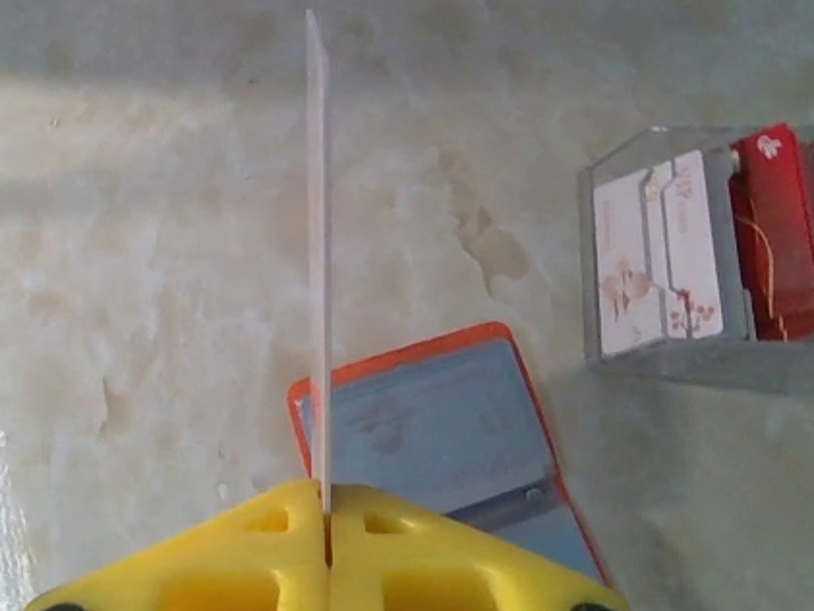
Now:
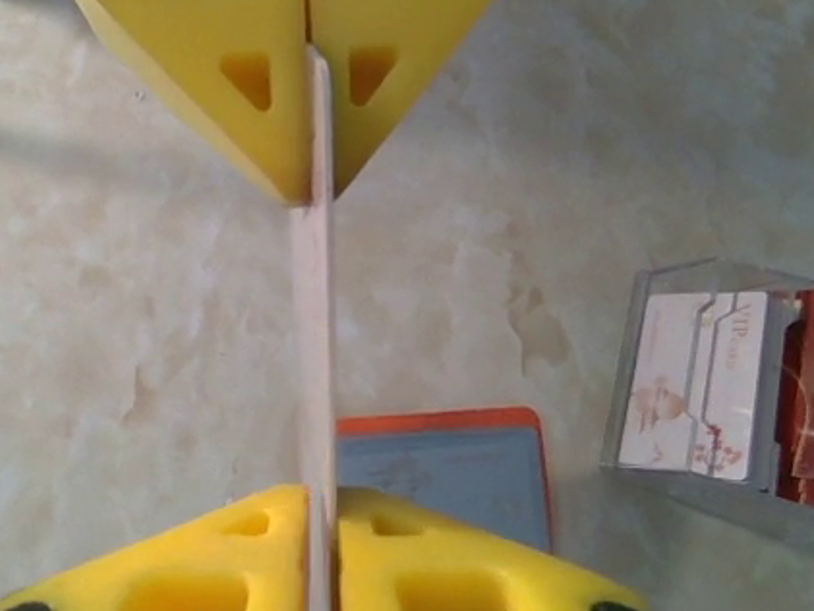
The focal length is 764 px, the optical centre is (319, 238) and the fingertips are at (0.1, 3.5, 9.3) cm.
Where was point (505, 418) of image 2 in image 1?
[476, 336]
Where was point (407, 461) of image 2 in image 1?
[386, 400]
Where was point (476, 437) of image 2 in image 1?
[449, 360]
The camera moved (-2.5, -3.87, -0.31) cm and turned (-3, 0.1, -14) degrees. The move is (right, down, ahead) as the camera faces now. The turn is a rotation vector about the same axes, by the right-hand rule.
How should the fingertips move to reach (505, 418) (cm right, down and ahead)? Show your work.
Match in image 1: (476, 336)
Lens distortion: small
With the camera's turn undone = (476, 336) rotated by (3, -0.1, 14) degrees = (450, 331)
Shift in y = 331 - 418 = -87 px
Pixels from centre = 331 - 238 = 93 px
Depth = (focal length · move down - pixels from centre · move ahead) / shift = (764 · (-3.87) - 93 · (-0.31)) / (-87) = (-2956.68 - (-28.83)) / (-87) = -2927.85 / (-87) = 33.7 cm
Right of the camera = (x - centre x) · depth / focal length = (505 - 319) · 33.7 / 764 = 8.2 cm
Down from the camera = (y - centre y) · depth / focal length = (418 - 238) · 33.7 / 764 = 7.9 cm
Offset = (right, down, depth) - fingertips = (8.2, 7.9, 33.7) - (0.1, 3.5, 9.3) = (8.1, 4.4, 24.4) cm
Would closing now pinch that exact spot? no
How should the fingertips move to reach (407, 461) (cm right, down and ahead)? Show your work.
Match in image 1: (386, 400)
Lens distortion: small
With the camera's turn undone = (386, 400) rotated by (3, -0.1, 14) degrees = (348, 370)
Shift in y = 370 - 461 = -91 px
Pixels from centre = 370 - 238 = 132 px
Depth = (focal length · move down - pixels from centre · move ahead) / shift = (764 · (-3.87) - 132 · (-0.31)) / (-91) = (-2956.68 - (-40.92)) / (-91) = -2915.76 / (-91) = 32.0 cm
Right of the camera = (x - centre x) · depth / focal length = (407 - 319) · 32.0 / 764 = 3.7 cm
Down from the camera = (y - centre y) · depth / focal length = (461 - 238) · 32.0 / 764 = 9.3 cm
Offset = (right, down, depth) - fingertips = (3.7, 9.3, 32.0) - (0.1, 3.5, 9.3) = (3.6, 5.8, 22.7) cm
Would closing now pinch that exact spot? no
